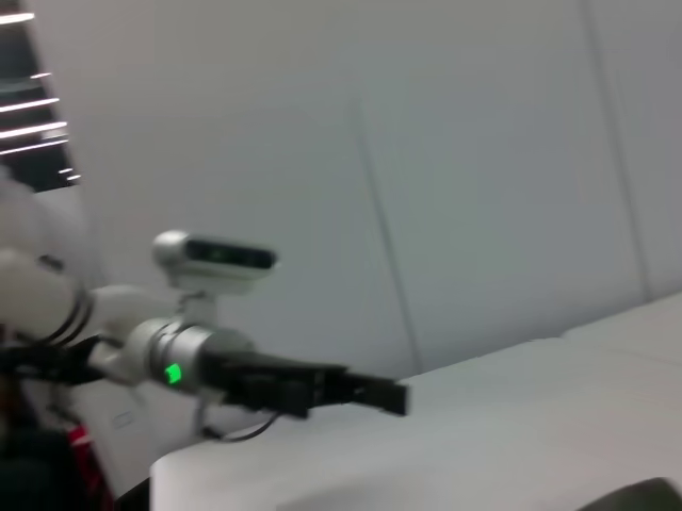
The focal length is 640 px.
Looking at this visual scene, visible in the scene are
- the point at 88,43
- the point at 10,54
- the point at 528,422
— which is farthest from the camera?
the point at 10,54

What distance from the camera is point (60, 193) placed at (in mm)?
5028

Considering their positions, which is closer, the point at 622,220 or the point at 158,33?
the point at 158,33

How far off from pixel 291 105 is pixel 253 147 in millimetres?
83

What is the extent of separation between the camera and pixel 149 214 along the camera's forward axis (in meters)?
0.89

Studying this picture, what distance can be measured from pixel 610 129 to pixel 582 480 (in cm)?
69.2

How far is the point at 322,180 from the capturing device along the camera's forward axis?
961 millimetres

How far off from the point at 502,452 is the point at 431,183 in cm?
49.1

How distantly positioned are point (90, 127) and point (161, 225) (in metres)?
0.16

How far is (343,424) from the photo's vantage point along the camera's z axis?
2.605ft

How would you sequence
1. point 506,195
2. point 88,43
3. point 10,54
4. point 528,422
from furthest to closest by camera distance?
point 10,54
point 506,195
point 88,43
point 528,422

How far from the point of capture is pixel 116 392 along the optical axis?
70.04 inches

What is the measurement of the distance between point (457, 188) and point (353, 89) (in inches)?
8.73

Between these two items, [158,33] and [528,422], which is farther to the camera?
[158,33]

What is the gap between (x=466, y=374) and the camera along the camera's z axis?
0.89 meters

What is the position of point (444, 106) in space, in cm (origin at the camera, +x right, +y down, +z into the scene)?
(15.0, -23.2, 99.5)

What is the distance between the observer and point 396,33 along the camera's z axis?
0.97 meters

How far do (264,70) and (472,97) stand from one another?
322mm

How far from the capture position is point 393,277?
0.99m

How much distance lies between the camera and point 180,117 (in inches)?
35.36

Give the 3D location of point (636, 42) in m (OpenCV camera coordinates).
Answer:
(0.466, -0.348, 1.051)

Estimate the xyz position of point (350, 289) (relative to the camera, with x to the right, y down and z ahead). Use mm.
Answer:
(4, 48, 980)

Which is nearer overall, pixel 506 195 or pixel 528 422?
pixel 528 422
